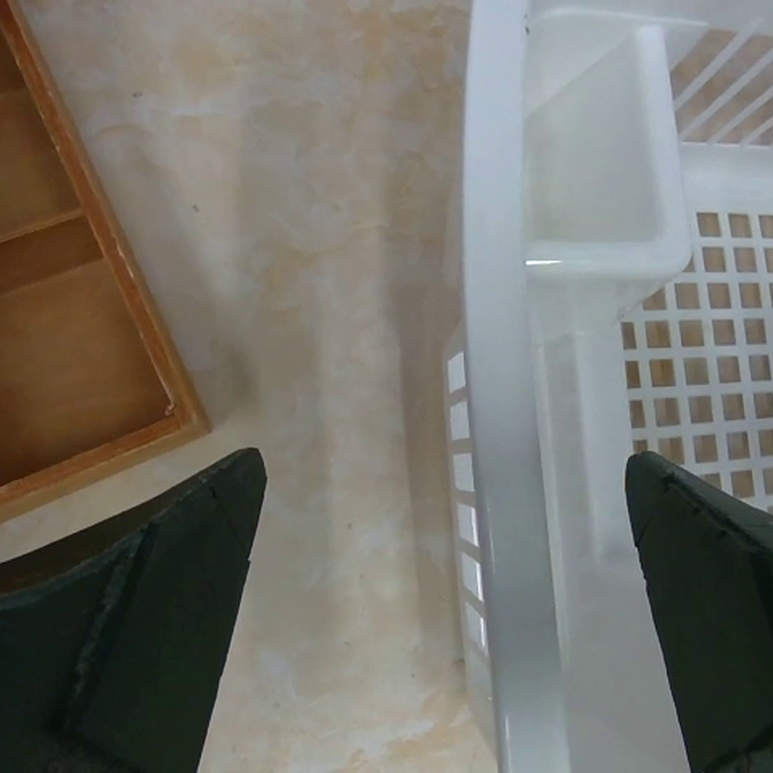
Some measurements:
[request] How much do the fingers need to go left or right to get in line with the white dish rack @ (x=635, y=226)?
[reply] 67 millimetres right, more or less.
[request] How far from the camera would you say the white dish rack is?
[reply] Looks like 225 millimetres.
